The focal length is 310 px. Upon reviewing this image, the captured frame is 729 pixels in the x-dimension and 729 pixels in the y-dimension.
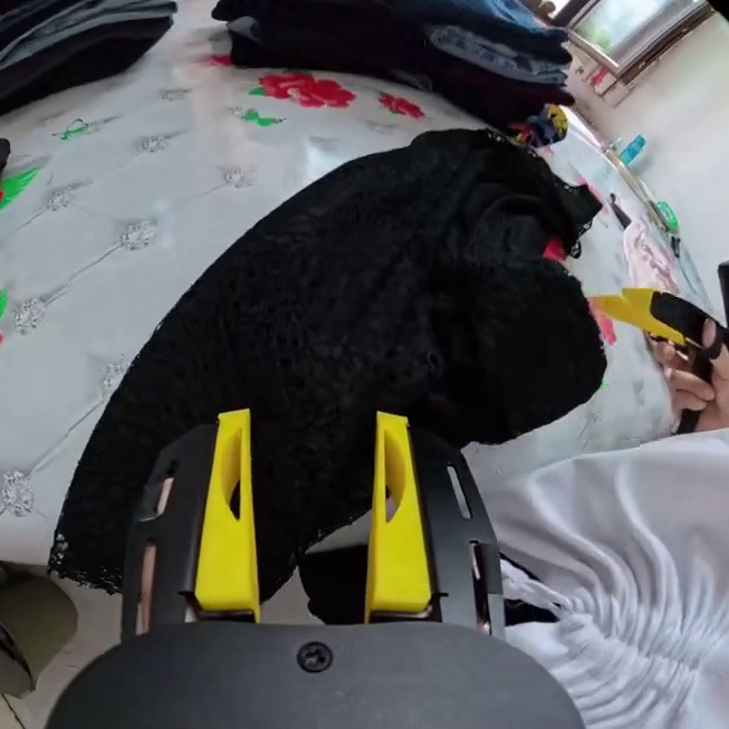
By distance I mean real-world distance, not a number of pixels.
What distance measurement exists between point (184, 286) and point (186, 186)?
0.123m

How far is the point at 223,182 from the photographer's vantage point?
270mm

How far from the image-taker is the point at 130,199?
0.230 m

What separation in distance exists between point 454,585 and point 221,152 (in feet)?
1.325

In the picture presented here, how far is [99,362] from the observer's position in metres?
0.178

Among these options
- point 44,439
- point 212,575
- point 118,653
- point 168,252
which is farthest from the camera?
point 168,252

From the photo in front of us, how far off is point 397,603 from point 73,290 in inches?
11.94

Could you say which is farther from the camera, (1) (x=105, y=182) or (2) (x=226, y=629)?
(1) (x=105, y=182)

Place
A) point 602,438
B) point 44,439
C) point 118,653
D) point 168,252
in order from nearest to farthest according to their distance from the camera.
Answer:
point 118,653 → point 44,439 → point 168,252 → point 602,438

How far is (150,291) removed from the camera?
21.0 centimetres

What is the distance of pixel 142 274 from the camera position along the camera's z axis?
0.697ft

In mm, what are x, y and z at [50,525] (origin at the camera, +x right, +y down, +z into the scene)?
(-220, 105, 127)

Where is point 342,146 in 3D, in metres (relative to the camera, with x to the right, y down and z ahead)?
(-0.019, -0.273, 0.346)

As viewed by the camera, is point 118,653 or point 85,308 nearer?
point 118,653

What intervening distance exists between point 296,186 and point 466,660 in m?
0.361

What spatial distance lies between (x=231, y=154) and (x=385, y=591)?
39.2cm

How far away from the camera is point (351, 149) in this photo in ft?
1.147

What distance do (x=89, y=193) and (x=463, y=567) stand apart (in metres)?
0.407

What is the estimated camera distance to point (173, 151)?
0.869ft

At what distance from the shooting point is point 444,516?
0.078 meters

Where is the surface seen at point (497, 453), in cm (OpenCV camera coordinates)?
(12.4, 7.7, 26.7)

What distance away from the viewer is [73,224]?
0.202m

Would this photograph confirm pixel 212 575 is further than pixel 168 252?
No
